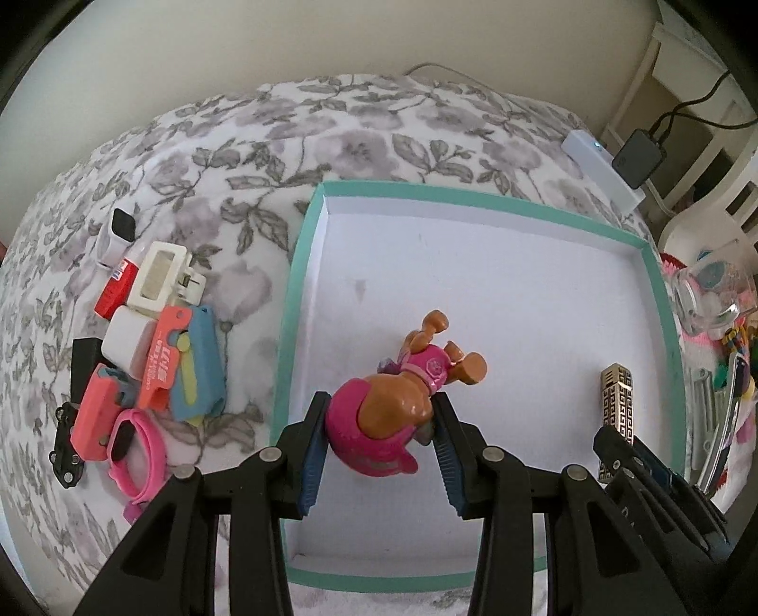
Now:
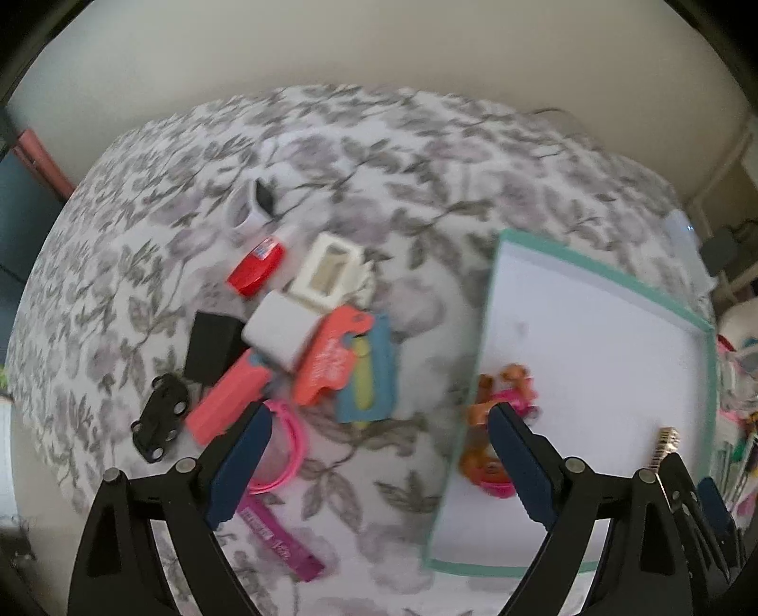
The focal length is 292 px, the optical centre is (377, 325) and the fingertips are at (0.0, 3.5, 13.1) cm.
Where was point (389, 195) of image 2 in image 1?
[227, 190]
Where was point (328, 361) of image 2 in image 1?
[157, 362]
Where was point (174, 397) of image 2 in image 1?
[70, 423]
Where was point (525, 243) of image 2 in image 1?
[354, 191]
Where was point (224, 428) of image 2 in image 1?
[96, 441]
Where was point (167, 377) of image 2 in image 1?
[65, 406]
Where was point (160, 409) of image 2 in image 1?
[64, 436]
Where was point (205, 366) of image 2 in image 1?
[80, 387]
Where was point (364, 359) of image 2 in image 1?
[187, 354]
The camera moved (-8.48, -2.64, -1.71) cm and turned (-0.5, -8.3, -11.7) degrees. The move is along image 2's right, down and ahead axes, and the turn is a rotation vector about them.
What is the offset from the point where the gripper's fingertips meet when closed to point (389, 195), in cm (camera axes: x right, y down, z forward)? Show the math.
Same point in image 1: (227, 190)
Lens distortion: too large to triangulate
Depth ~ 24.2 cm
Right of the camera ~ 1.0 cm
Down from the camera ~ -11.6 cm
Offset = (right, down, depth) - fingertips = (1.0, -11.6, 24.2) - (0.0, 3.5, 13.1) = (1.0, -15.1, 11.1) cm
Is that point where the fingertips would close? no
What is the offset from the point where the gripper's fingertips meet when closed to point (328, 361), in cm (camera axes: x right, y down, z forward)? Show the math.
Same point in image 1: (157, 362)
Lens distortion: too large to triangulate
Depth ~ 17.6 cm
Right of the camera = (x - centre x) * depth / focal length = (328 - 377) * 17.6 / 292 = -3.0 cm
Down from the camera = (y - centre y) * depth / focal length = (361 - 325) * 17.6 / 292 = 2.2 cm
Offset = (right, down, depth) - fingertips = (-3.0, 2.2, 17.6) - (0.0, 3.5, 13.1) = (-3.0, -1.3, 4.5) cm
Is that point where the fingertips would close? no
